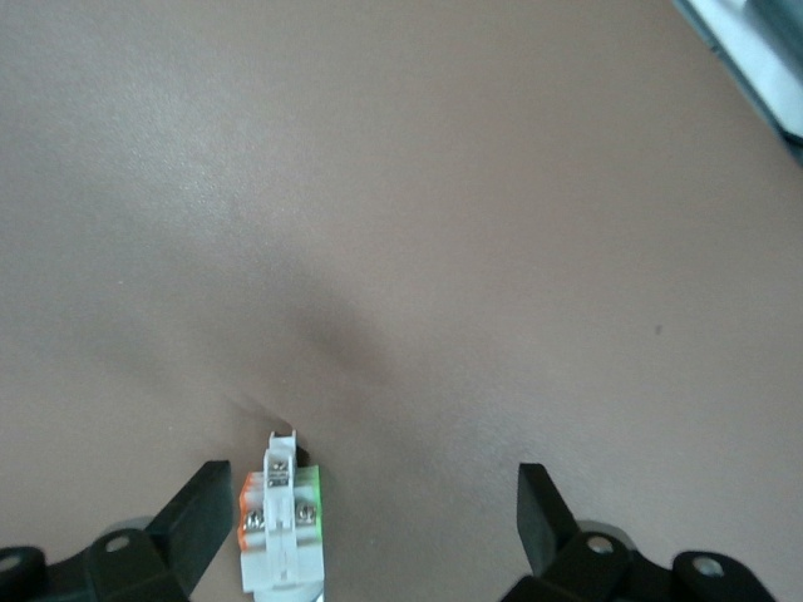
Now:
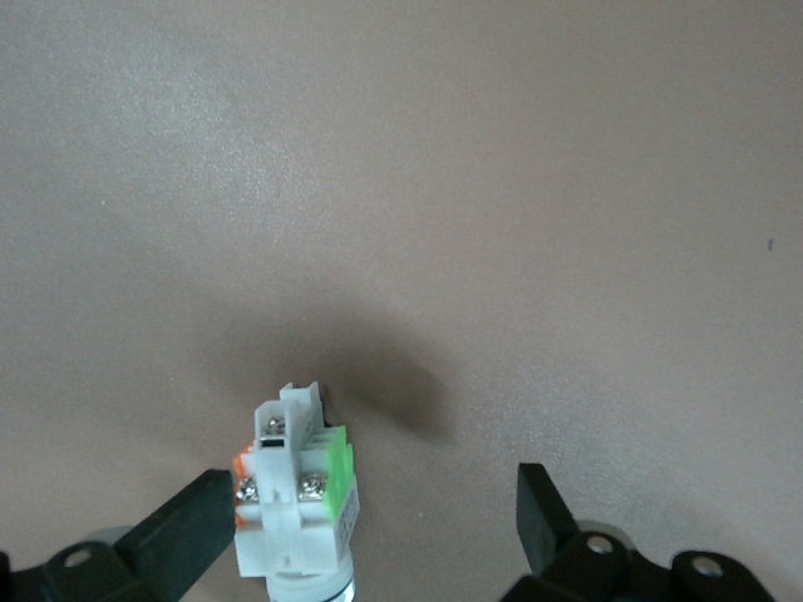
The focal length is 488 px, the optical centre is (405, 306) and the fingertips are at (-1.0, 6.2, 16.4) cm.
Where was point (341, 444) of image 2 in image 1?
[317, 480]
